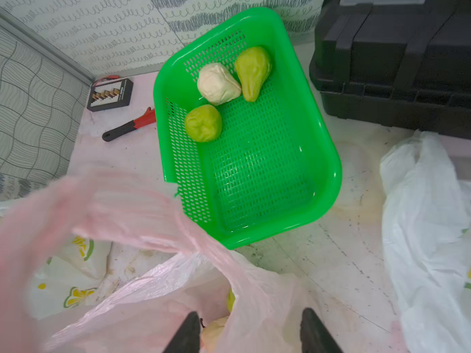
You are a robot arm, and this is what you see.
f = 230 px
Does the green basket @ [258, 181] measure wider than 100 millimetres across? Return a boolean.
true
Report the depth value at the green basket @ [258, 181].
~42.9 centimetres
